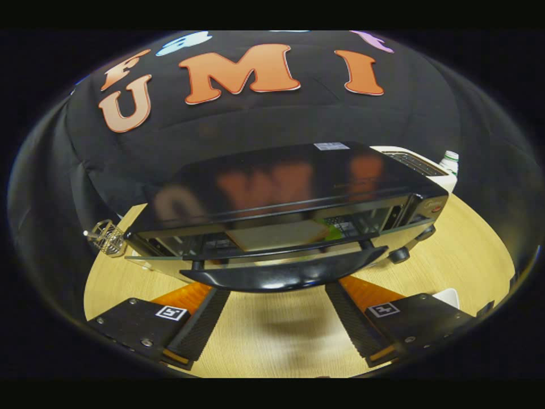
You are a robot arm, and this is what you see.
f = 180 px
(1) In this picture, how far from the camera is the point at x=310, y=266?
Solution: 10 centimetres
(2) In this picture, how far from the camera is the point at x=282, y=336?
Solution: 19 centimetres
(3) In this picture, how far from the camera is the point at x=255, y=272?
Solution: 10 centimetres
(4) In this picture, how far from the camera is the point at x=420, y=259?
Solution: 26 centimetres
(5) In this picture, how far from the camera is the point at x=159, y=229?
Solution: 15 centimetres
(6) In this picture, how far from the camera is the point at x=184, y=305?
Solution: 8 centimetres
